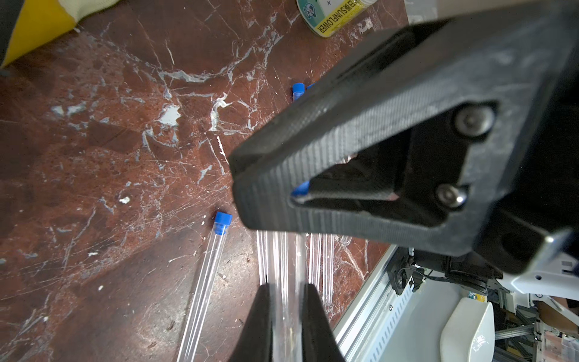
[request] Is the point at 146,227 located more distant from the camera compared to the point at 420,264?
[reply] No.
[request] Of the point at 263,21 and the point at 73,256, which sits deeper in the scene? Tell me briefly.
[reply] Looks like the point at 263,21.
[request] Which is nearest the camera out of the point at 254,66 and the point at 53,246? Tell me briefly.
[reply] The point at 53,246, it seems.
[request] Give me the depth of the point at 138,218. Tell me briefly.
[reply] That's 17.2 cm.
[request] what's the real distance the point at 73,256 to the point at 263,21
Tell me briefly.
[reply] Close to 28.2 cm.
[request] What's the as-the-crow-flies distance from the point at 146,227 to the point at 138,218? Tell me briefly.
[reply] Just about 1.0 cm.
